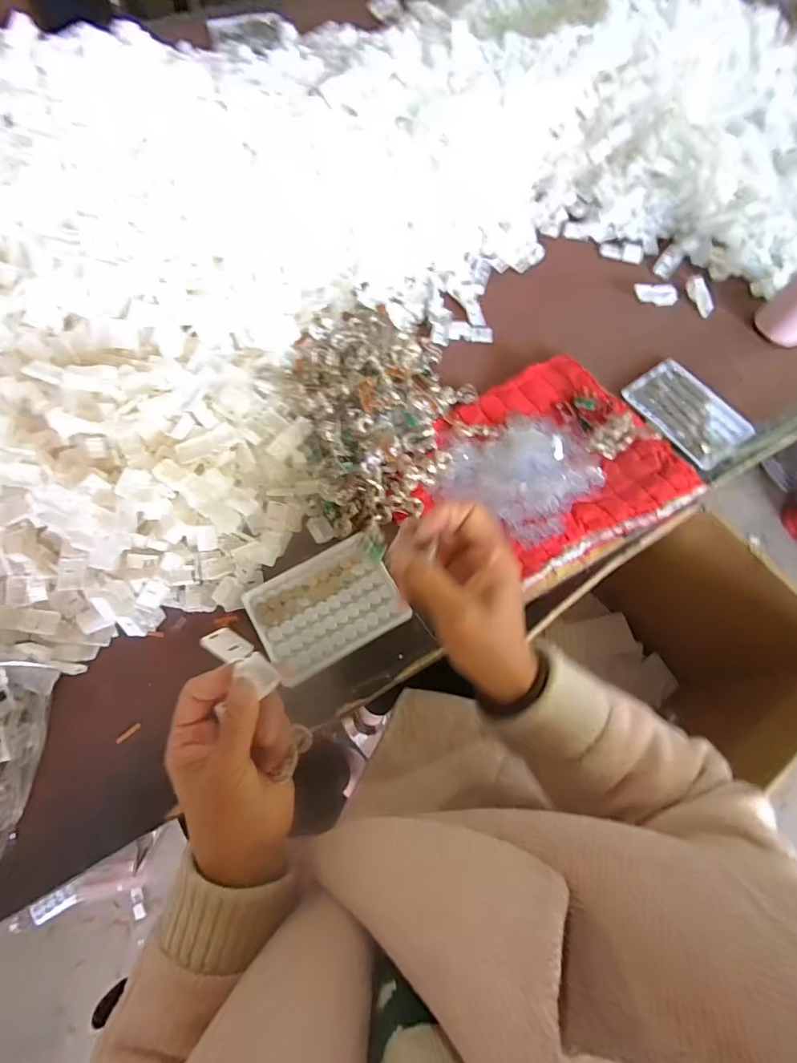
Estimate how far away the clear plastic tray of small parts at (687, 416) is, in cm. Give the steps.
Edge pixels: (644, 373), (733, 454)
Physical size ≈ 14.2 cm
Size in the image = √((733 − 644)² + (454 − 373)²) = 120 px
Focal length ≈ 470 px
Depth = focal length × physical size / size in the image = 470 × 14.2 / 120 = 55.6 cm
